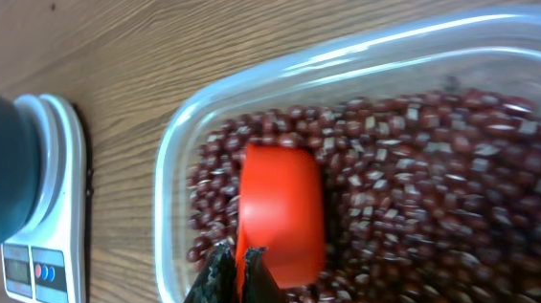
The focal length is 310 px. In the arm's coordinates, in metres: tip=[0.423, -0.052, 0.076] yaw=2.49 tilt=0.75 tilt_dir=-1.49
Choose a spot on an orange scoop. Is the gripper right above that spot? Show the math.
Orange scoop: pixel (280, 200)
Going straight down, the gripper lands at: (277, 255)
Offset right in the image ≈ 0.001 m
Offset up in the image ≈ 0.020 m
Image right, in the arm's axes = (cos(yaw), sin(yaw)) = (cos(2.49), sin(2.49)) = (-0.795, 0.606)
Image up, in the arm's axes = (-sin(yaw), cos(yaw)) = (-0.606, -0.795)
Move = offset right × image right + offset up × image up = 0.001 × (-0.795, 0.606) + 0.020 × (-0.606, -0.795) = (-0.013, -0.015) m
Target = tip + move = (0.423, -0.052) + (-0.013, -0.015) = (0.410, -0.067) m
Distance to move = √((-0.013)² + (-0.015)²) = 0.01985 m
Lined up (within 0.02 m)? 0.01985 < 0.02, so yes
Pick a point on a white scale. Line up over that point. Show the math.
White scale: pixel (43, 261)
Going straight down, the gripper lands at: (277, 255)
Offset right in the image ≈ -0.283 m
Offset up in the image ≈ -0.051 m
Image right, in the arm's axes = (cos(yaw), sin(yaw)) = (cos(2.49), sin(2.49)) = (-0.795, 0.606)
Image up, in the arm's axes = (-sin(yaw), cos(yaw)) = (-0.606, -0.795)
Move = offset right × image right + offset up × image up = -0.283 × (-0.795, 0.606) + (-0.051) × (-0.606, -0.795) = (0.256, -0.131) m
Target = tip + move = (0.423, -0.052) + (0.256, -0.131) = (0.679, -0.183) m
Distance to move = √(0.256² + (-0.131)²) = 0.288 m
Lined up before the move (within 0.02 m)? 0.288 ≥ 0.02, so no
